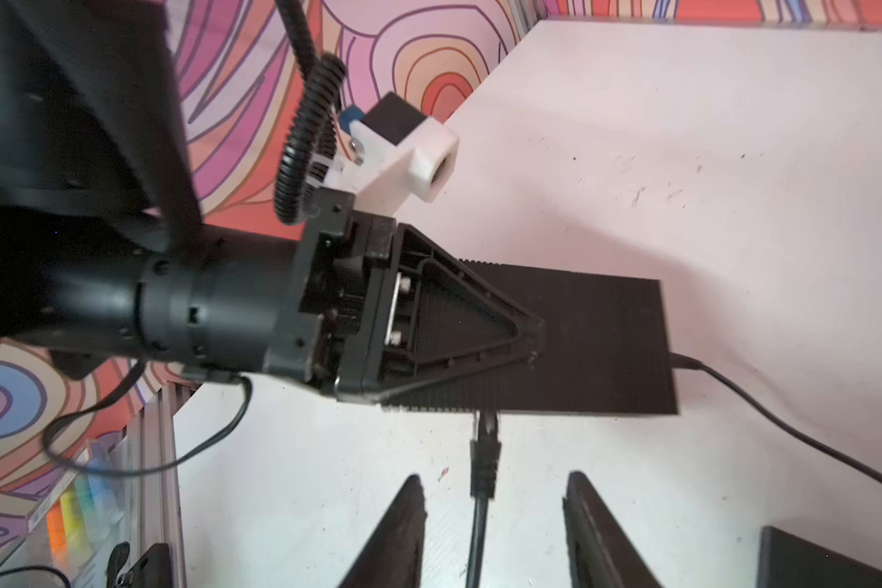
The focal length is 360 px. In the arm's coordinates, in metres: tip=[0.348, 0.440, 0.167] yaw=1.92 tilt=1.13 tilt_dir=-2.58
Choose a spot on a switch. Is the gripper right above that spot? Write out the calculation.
Switch: at (578, 341)
Spot straight below the gripper: (592, 526)
Error right in the picture ≈ 0.021 m (as if seen from straight overhead; perspective puts the point's pixel left of the landing spot)
Error up in the picture ≈ 0.066 m
Picture right, in the arm's axes = (cos(yaw), sin(yaw)) = (cos(1.92), sin(1.92)) = (-0.342, 0.940)
Picture up, in the arm's axes = (-sin(yaw), cos(yaw)) = (-0.940, -0.342)
Move = error right × picture right + error up × picture up = 0.021 × (-0.342, 0.940) + 0.066 × (-0.940, -0.342) = (-0.069, -0.003) m
Target = tip + move = (0.348, 0.440) + (-0.069, -0.003) = (0.279, 0.437) m
Distance to move = √((-0.069)² + (-0.003)²) = 0.069 m
Lined up (within 0.02 m)? 0.069 ≥ 0.02, so no
